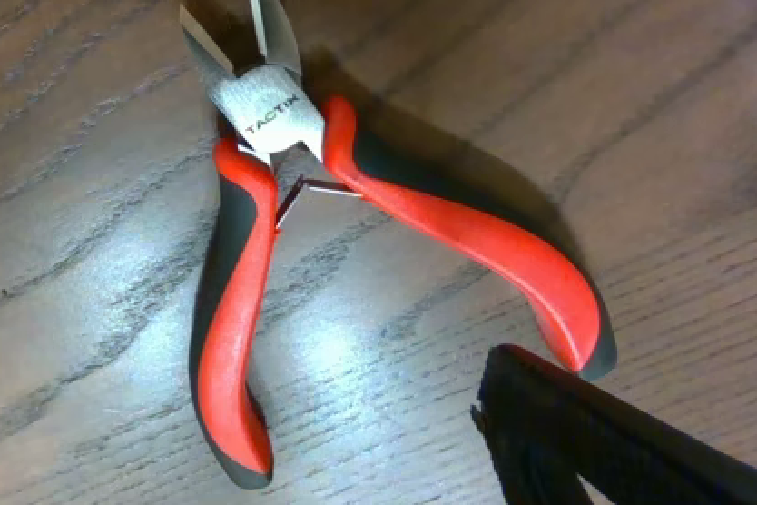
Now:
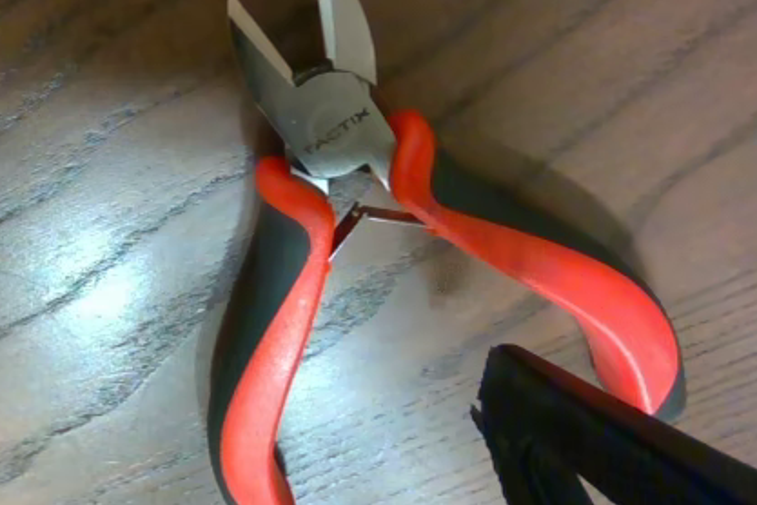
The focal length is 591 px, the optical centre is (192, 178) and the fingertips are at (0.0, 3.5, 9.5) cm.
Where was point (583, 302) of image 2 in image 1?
[516, 269]
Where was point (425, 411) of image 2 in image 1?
[388, 369]
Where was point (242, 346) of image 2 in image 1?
[208, 304]
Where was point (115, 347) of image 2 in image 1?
[110, 305]
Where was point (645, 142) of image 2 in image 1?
[558, 123]
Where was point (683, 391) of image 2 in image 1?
[614, 352]
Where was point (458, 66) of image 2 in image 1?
[384, 59]
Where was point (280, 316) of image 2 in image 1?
[237, 275]
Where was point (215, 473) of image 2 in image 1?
[200, 424]
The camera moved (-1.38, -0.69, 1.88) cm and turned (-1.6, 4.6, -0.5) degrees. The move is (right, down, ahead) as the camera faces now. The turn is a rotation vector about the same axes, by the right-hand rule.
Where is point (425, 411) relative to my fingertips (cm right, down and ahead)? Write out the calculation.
Same point in image 1: (388, 369)
Lens distortion: small
Corrected for the turn = (388, 369) rotated by (1.6, -4.6, 0.5) degrees = (334, 348)
Shift in x = 334 - 425 = -91 px
Pixels from centre = 334 - 192 = 142 px
Depth = (focal length * move right - pixels from centre * move ahead) / shift = (591 * (-1.38) - 142 * 1.88) / (-91) = (-815.58 - 266.96) / (-91) = -1082.54 / (-91) = 11.9 cm
Right of the camera = (x - centre x) * depth / focal length = (425 - 192) * 11.9 / 591 = 4.7 cm
Down from the camera = (y - centre y) * depth / focal length = (411 - 178) * 11.9 / 591 = 4.7 cm
From the fingertips = (right, down, depth) - fingertips = (4.7, 4.7, 11.9) - (0.0, 3.5, 9.5) = (4.7, 1.2, 2.4) cm
Would closing now pinch that exact spot? no
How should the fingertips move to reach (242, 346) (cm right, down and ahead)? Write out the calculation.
Same point in image 1: (208, 304)
Lens distortion: small
Corrected for the turn = (208, 304) rotated by (1.6, -4.6, 0.5) degrees = (160, 287)
Shift in x = 160 - 242 = -82 px
Pixels from centre = 160 - 192 = -32 px
Depth = (focal length * move right - pixels from centre * move ahead) / shift = (591 * (-1.38) - (-32) * 1.88) / (-82) = (-815.58 - (-60.16)) / (-82) = -755.42 / (-82) = 9.2 cm
Right of the camera = (x - centre x) * depth / focal length = (242 - 192) * 9.2 / 591 = 0.8 cm
Down from the camera = (y - centre y) * depth / focal length = (346 - 178) * 9.2 / 591 = 2.6 cm
From the fingertips = (right, down, depth) - fingertips = (0.8, 2.6, 9.2) - (0.0, 3.5, 9.5) = (0.8, -0.9, -0.3) cm
Would closing now pinch that exact spot? yes
